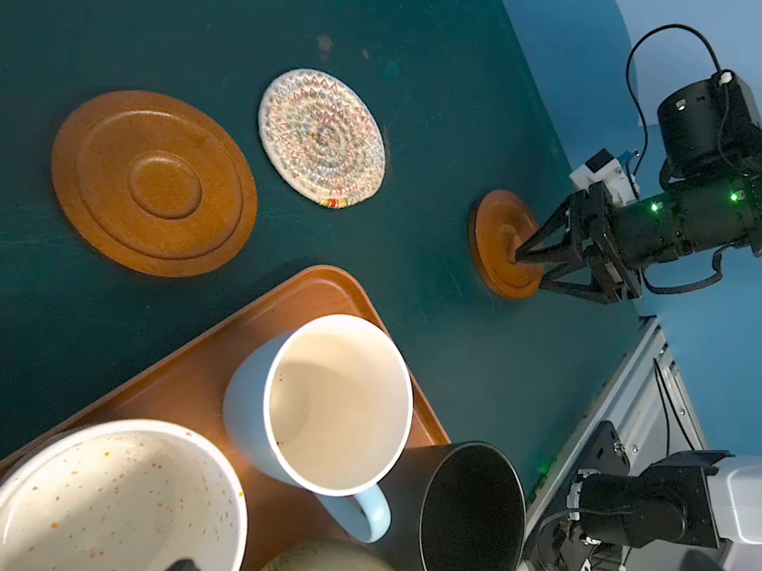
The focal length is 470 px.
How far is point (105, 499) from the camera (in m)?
0.244
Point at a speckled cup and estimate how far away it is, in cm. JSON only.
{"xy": [123, 498], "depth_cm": 24.9}
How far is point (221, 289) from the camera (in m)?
0.304
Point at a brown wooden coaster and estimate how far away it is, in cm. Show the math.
Position in the image: (151, 175)
Opposite edges: (116, 260), (192, 107)
Apparent size = √((192 - 116)² + (260 - 107)²) = 171 px
Physical size ≈ 10.3 cm
Depth = focal length × physical size / apparent size = 470 × 10.3 / 171 = 28.3 cm
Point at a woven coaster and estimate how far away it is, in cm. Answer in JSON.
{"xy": [315, 122], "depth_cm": 36.3}
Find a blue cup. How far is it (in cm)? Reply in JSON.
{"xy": [319, 390], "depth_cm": 30.1}
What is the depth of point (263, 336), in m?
0.314
